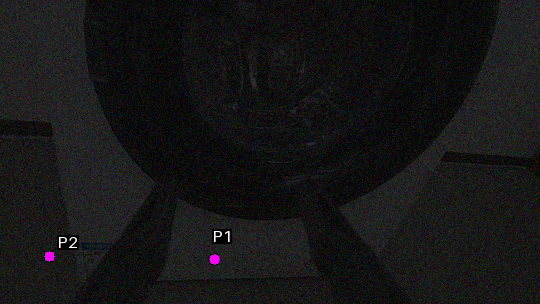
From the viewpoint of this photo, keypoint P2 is 592 mm away.
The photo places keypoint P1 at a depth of 566 mm.
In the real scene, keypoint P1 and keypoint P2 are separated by 363 mm, point to point.
